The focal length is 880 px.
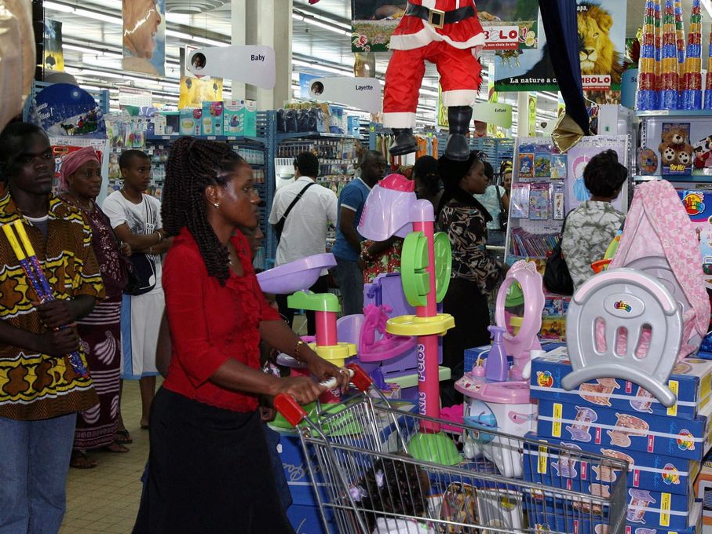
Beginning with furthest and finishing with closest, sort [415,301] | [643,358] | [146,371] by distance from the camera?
[146,371] → [415,301] → [643,358]

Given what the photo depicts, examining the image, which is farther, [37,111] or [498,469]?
[37,111]

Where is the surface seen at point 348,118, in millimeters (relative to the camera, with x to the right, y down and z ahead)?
(-76, -1605, 9479)

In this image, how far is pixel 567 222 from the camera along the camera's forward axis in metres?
4.51

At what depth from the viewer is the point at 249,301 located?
8.09ft

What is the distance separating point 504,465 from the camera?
9.90 ft

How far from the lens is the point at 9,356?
2.87 meters

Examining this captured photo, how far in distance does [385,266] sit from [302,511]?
3147mm

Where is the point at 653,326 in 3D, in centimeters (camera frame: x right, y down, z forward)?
(95, 19, 277)

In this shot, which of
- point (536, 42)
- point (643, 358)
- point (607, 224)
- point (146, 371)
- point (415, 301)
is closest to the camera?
point (643, 358)

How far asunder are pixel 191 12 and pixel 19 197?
14.7m

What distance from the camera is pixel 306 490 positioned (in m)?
3.25

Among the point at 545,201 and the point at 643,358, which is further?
the point at 545,201

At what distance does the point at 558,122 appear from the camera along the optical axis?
5905 mm

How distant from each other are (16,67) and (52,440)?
1777 millimetres

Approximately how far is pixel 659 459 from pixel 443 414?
113cm

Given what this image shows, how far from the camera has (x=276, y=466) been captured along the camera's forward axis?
314 centimetres

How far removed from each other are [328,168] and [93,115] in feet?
9.58

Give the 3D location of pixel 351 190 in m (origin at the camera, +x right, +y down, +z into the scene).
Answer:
(-0.03, -0.58, 6.61)

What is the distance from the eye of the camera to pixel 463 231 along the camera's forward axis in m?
5.02

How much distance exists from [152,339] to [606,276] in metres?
3.57

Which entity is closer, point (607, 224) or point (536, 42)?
point (607, 224)

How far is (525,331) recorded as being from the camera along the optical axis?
11.0 feet
